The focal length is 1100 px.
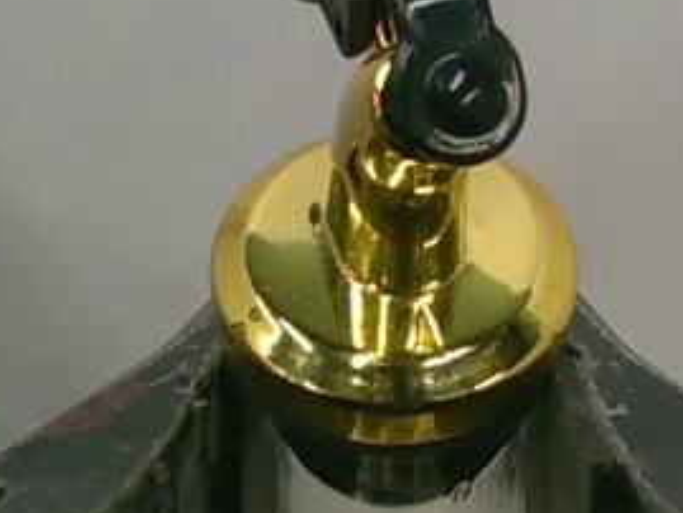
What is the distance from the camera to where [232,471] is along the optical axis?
0.345 feet

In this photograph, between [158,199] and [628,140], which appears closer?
[628,140]

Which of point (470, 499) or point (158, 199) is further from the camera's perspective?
point (158, 199)

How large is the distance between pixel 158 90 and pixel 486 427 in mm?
403

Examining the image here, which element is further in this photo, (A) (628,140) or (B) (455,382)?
(A) (628,140)

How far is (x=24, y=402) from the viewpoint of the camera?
67.7cm

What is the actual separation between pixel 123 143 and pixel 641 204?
0.237 m

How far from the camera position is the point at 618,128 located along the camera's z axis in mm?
401

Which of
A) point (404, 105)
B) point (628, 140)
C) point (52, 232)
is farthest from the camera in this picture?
point (52, 232)

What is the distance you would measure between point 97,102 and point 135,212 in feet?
0.198

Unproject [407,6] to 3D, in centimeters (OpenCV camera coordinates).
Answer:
(0.4, -1.7, 7.2)

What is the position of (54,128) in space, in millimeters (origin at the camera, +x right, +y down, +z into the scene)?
(-133, -61, 523)

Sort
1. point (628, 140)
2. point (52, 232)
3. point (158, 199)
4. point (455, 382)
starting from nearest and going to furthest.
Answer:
point (455, 382) < point (628, 140) < point (158, 199) < point (52, 232)

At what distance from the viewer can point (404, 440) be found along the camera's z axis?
0.097m

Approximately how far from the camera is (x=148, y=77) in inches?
18.88

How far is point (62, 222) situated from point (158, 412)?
0.484 metres

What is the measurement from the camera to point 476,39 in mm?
71

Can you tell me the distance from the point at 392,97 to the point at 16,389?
2.084ft

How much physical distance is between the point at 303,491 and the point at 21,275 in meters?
0.517

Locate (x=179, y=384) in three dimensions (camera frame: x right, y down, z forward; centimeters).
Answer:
(-1.4, 1.1, 10.2)

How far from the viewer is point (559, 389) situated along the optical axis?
4.11 inches

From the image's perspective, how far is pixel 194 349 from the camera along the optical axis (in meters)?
0.111

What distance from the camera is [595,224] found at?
0.433 m
